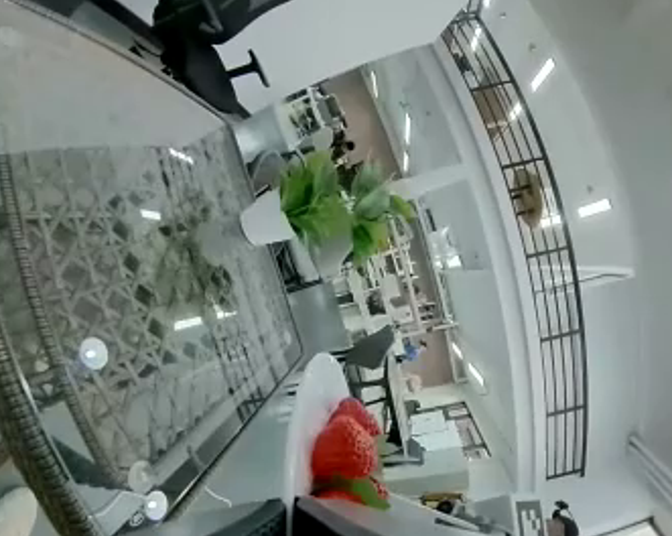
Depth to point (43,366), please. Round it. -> 16 centimeters
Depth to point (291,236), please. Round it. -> 63 centimeters
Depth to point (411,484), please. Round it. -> 444 centimeters
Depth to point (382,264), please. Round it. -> 468 centimeters
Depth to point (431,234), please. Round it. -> 482 centimeters
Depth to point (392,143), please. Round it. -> 550 centimeters
